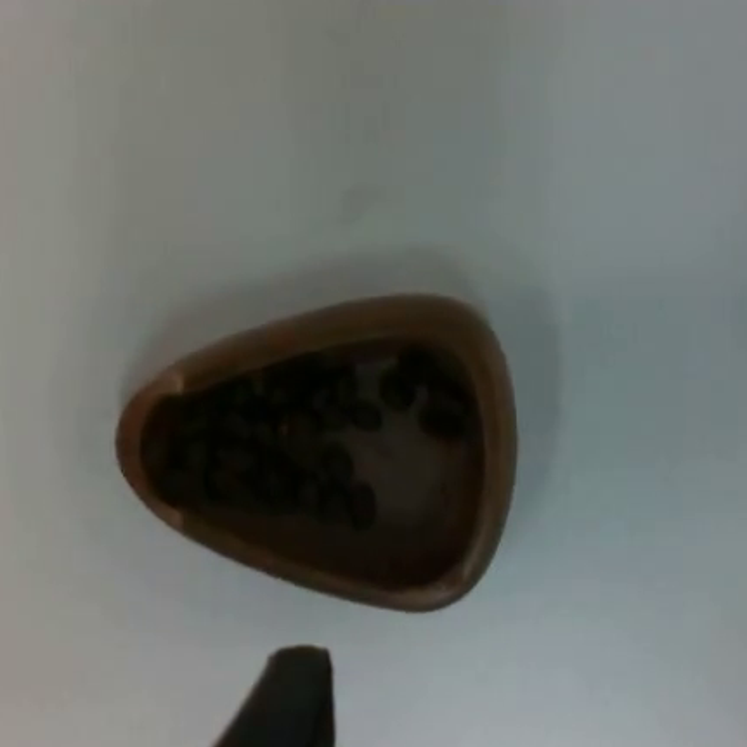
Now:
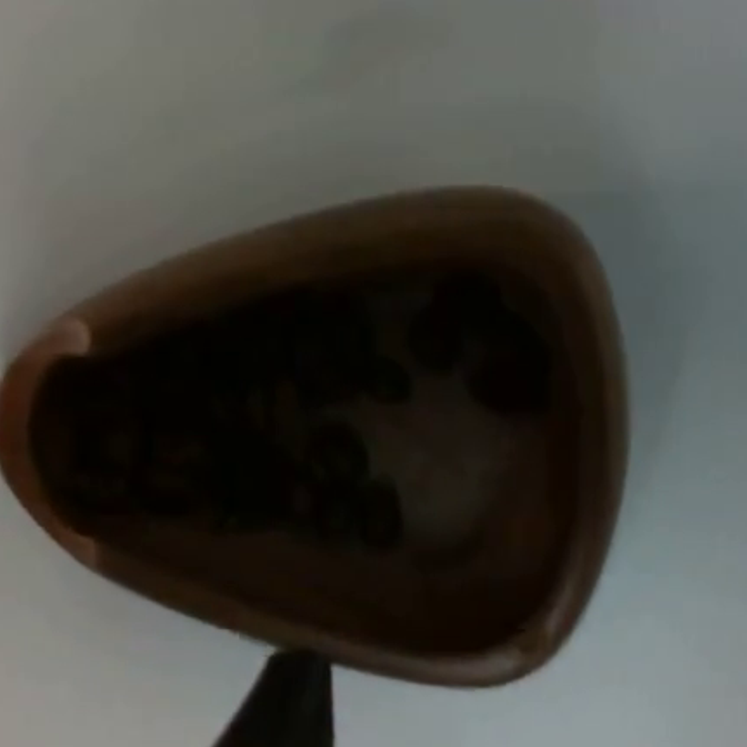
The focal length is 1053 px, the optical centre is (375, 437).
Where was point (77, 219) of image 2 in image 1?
[173, 312]
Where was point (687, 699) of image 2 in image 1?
[566, 635]
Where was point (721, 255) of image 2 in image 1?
[581, 340]
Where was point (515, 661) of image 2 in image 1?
[444, 592]
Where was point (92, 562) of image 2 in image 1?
[178, 526]
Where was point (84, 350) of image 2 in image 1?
[178, 391]
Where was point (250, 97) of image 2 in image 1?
[284, 239]
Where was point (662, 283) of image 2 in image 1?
[544, 357]
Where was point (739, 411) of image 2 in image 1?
[595, 441]
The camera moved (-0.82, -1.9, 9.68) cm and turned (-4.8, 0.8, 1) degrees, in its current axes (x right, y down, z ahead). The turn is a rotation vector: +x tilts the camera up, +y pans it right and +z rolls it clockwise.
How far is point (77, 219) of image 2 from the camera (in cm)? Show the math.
In image 1: (173, 312)
Lens distortion: small
Without the rotation = (173, 312) rotated by (4.8, -0.8, -1) degrees = (152, 225)
Disparity in x = 152 - 77 = 75 px
Pixels from centre = 152 - 375 = -223 px
Depth = (focal length * move right - pixels from centre * move ahead) / disparity = (1053 * (-0.82) - (-223) * 9.68) / 75 = (-863.46 - (-2158.64)) / 75 = 1295.18 / 75 = 17.3 cm
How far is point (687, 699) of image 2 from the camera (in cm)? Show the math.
In image 1: (566, 635)
Lens distortion: small
Without the rotation = (566, 635) rotated by (4.8, -0.8, -1) degrees = (551, 541)
Disparity in y = 541 - 699 = -158 px
Pixels from centre = 541 - 437 = 104 px
Depth = (focal length * move down - pixels from centre * move ahead) / disparity = (1053 * (-1.9) - 104 * 9.68) / (-158) = (-2000.7 - 1006.72) / (-158) = -3007.42 / (-158) = 19.0 cm
